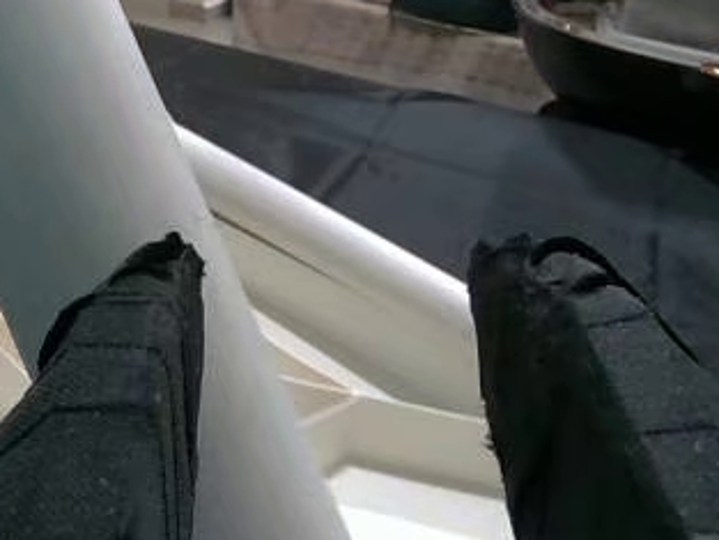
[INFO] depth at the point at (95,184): 14.1 centimetres
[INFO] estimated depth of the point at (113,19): 15.3 centimetres
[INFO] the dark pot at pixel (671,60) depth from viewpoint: 80.6 centimetres
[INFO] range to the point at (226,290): 14.1 centimetres
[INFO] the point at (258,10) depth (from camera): 126.9 centimetres
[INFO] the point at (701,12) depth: 81.2 centimetres
